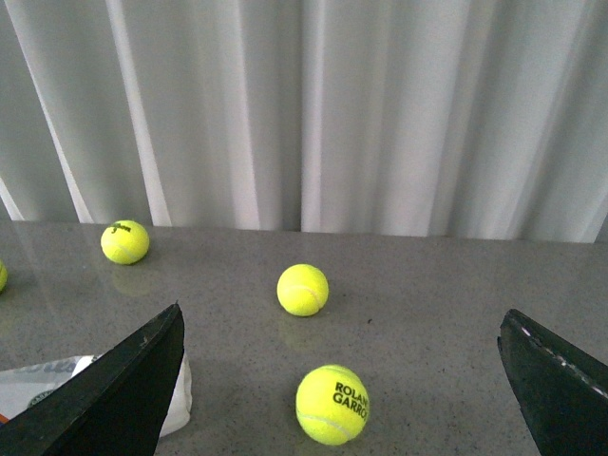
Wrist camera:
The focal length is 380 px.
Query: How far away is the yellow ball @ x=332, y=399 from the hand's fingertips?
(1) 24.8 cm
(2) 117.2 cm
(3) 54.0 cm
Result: (1) 24.8 cm
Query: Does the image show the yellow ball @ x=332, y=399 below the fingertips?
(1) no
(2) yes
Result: (2) yes
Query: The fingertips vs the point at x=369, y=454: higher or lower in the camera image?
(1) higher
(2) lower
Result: (1) higher
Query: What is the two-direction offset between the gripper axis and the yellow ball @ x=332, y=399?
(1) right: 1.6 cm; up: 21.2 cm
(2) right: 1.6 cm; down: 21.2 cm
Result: (2) right: 1.6 cm; down: 21.2 cm
